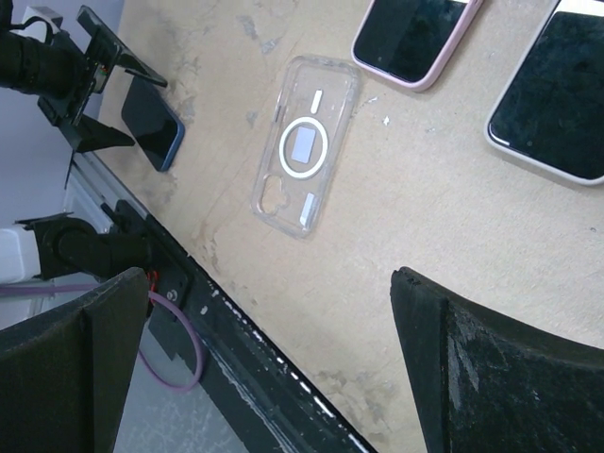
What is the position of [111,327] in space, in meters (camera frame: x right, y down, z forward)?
(-0.053, 0.028, 0.111)

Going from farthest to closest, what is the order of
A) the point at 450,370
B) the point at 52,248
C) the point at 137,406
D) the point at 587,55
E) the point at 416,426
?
the point at 137,406 > the point at 52,248 > the point at 416,426 > the point at 587,55 > the point at 450,370

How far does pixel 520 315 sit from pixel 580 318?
3.1 cm

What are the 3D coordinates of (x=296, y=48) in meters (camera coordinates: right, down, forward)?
(-0.005, -0.163, 0.377)

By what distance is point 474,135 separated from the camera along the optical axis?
282 millimetres

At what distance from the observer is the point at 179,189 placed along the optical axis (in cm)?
49.6

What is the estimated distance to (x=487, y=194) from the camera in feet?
0.911

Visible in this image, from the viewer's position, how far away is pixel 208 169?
461 mm

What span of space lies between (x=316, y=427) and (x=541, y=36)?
0.338 meters

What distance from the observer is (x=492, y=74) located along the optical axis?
0.275 m

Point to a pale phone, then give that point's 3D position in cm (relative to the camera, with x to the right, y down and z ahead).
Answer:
(583, 94), at (15.4, -7.2, 23.5)

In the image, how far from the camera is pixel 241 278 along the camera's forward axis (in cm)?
43.0

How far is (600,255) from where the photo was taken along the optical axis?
0.789 feet

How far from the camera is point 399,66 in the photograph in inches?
11.87

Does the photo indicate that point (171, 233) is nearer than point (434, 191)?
No

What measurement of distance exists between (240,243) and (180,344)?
0.163m

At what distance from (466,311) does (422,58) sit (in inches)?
9.33

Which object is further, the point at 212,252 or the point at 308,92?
the point at 212,252
